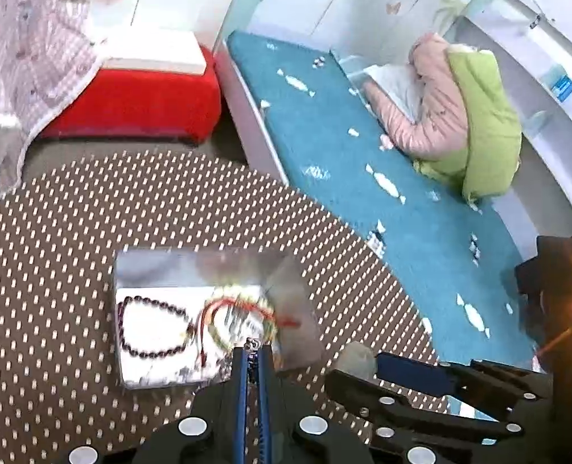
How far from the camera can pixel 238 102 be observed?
1.13 meters

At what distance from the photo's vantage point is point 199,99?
1126 mm

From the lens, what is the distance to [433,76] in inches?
46.80

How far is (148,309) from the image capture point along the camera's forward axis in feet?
0.95

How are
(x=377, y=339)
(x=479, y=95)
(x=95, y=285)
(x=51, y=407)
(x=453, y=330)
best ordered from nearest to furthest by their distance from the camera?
1. (x=51, y=407)
2. (x=95, y=285)
3. (x=377, y=339)
4. (x=453, y=330)
5. (x=479, y=95)

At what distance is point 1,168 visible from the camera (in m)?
0.61

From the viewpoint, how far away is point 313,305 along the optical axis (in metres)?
0.37

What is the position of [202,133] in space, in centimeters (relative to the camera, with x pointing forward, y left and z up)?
(125.5, 30.5, 37.4)

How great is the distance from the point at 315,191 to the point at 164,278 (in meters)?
0.63

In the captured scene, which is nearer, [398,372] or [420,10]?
[398,372]

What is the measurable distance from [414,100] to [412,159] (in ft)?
0.82

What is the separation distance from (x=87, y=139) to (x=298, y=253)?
3.470 feet

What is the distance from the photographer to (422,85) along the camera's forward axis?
125.7 cm

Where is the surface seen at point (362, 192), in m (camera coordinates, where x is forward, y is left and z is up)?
(0.974, -0.218, 0.114)

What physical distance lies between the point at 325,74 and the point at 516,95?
0.94m

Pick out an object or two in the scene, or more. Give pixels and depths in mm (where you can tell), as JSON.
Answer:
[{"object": "silver metal tin", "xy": [137, 268]}, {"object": "dark red bead bracelet", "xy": [148, 324]}, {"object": "pale white stone pendant", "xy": [356, 356]}, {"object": "red stool", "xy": [137, 103], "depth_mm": 1034}, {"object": "red cord bracelet", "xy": [247, 307]}, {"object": "teal bed", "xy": [393, 222], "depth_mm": 958}]

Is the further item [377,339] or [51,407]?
[377,339]

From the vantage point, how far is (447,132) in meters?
1.15
